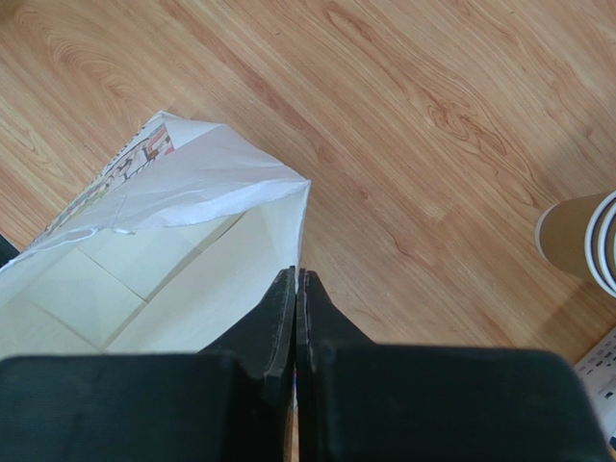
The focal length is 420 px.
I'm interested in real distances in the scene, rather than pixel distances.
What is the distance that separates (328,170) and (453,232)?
129 mm

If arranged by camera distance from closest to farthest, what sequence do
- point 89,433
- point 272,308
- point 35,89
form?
point 89,433, point 272,308, point 35,89

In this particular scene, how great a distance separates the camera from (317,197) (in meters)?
0.381

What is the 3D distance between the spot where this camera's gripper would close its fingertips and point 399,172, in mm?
258

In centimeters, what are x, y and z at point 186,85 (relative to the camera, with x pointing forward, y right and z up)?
(37.3, -11.1, 13.3)

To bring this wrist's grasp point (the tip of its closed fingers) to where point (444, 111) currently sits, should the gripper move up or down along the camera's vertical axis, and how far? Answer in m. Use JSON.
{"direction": "up", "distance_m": 0.125}

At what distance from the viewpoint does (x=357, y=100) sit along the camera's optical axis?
0.376 metres

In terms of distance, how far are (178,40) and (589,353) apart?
47.0cm

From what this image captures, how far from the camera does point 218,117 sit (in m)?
0.375

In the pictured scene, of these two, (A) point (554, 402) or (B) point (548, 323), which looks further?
(B) point (548, 323)

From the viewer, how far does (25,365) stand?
33mm

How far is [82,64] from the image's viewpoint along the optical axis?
37.0 centimetres

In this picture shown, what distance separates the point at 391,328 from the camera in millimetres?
390

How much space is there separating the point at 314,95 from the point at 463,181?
0.157 m

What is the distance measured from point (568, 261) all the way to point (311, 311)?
0.310 metres

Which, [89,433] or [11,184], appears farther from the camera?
[11,184]

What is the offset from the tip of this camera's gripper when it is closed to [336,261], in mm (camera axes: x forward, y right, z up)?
(236, 31, -11)

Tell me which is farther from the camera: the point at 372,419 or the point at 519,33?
the point at 519,33

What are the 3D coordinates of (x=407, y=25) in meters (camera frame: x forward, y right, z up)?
(0.373, 0.090, 0.185)

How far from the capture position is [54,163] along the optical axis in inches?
14.77

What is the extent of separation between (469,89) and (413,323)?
0.722 feet

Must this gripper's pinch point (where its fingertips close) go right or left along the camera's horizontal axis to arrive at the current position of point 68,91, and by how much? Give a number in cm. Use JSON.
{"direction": "left", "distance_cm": 21.5}

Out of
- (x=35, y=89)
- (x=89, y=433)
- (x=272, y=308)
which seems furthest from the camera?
(x=35, y=89)

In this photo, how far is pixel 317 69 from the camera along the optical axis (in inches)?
14.72

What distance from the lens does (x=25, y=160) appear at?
37.5cm

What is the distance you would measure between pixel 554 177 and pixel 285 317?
0.374 metres

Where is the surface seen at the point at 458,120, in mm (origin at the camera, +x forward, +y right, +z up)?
(379, 137, 100)
